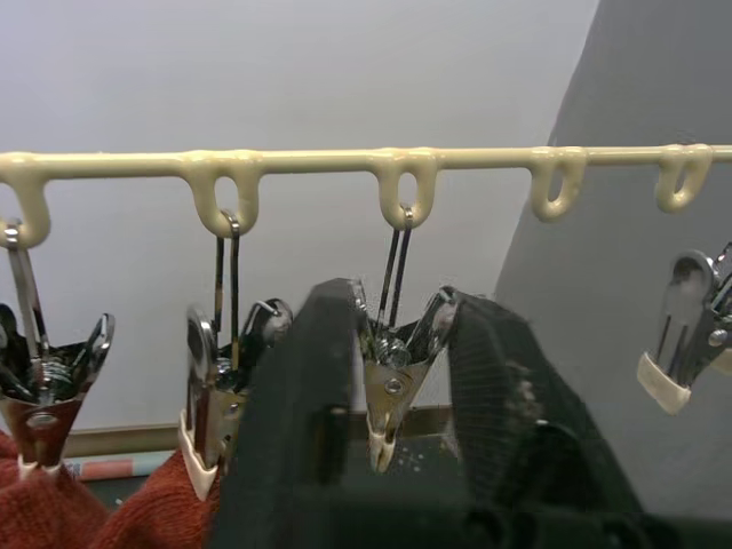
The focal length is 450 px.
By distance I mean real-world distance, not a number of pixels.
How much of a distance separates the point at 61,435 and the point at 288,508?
12.6cm

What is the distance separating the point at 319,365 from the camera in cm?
7.1

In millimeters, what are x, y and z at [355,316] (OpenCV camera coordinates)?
(-2, 8, 91)

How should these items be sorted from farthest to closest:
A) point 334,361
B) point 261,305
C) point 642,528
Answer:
point 261,305 → point 334,361 → point 642,528

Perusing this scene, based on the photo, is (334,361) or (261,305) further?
(261,305)

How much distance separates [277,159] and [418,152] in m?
0.042

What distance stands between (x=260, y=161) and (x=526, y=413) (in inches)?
3.26

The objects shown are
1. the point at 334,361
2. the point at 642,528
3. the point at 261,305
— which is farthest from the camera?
the point at 261,305

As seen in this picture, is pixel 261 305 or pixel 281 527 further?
pixel 261 305

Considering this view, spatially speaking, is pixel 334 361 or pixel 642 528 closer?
pixel 642 528

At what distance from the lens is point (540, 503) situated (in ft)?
0.226

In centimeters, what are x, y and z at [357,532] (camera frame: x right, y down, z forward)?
(-0.1, 2.9, 5.0)

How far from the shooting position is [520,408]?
0.067m

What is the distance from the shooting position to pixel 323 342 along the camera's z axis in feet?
0.250

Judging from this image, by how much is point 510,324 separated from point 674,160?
0.420 ft

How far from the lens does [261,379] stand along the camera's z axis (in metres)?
0.072

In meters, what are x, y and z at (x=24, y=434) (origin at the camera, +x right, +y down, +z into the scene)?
(-0.105, 0.049, 0.137)

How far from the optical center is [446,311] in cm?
10.8

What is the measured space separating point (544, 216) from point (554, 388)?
0.106m

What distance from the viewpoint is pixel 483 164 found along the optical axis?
0.142 m

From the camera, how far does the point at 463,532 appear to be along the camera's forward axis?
0.051 metres

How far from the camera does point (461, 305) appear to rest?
3.85 inches

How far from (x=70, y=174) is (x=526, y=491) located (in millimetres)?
133
